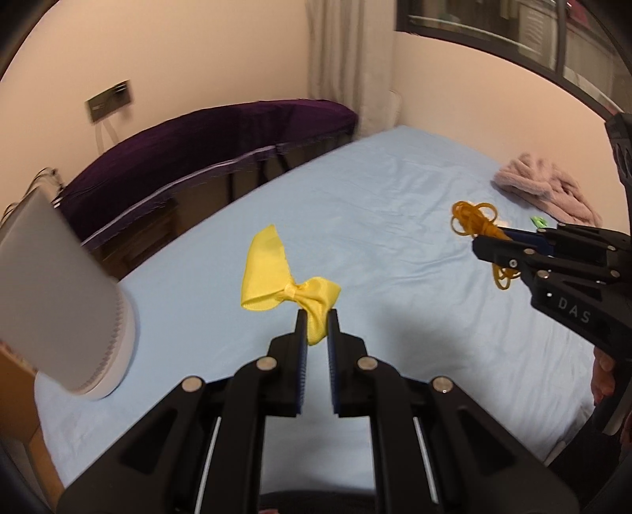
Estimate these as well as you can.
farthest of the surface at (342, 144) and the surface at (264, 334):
the surface at (342, 144)
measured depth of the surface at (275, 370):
75 millimetres
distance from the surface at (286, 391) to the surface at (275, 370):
9 millimetres
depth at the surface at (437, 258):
422 millimetres
